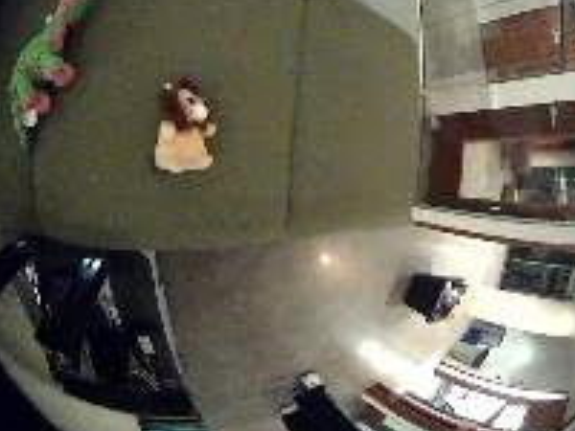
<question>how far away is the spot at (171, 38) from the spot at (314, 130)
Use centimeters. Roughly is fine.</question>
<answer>38 centimeters</answer>
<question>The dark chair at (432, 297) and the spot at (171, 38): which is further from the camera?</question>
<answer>the dark chair at (432, 297)</answer>
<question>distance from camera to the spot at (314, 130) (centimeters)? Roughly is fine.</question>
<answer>49 centimeters</answer>
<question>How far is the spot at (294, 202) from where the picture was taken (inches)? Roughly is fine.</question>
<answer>21 inches</answer>
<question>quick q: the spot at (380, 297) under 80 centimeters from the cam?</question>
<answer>no</answer>
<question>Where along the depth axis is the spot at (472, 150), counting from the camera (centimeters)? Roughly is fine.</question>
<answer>125 centimeters</answer>
